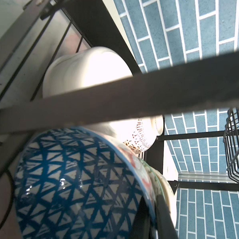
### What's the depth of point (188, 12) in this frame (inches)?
11.6 in

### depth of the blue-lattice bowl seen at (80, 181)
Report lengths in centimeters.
14.6 cm

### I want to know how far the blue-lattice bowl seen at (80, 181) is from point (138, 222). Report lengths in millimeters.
92 mm

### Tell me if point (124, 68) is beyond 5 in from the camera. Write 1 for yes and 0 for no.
1

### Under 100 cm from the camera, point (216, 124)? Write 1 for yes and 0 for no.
1

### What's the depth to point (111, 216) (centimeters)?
13.3 cm

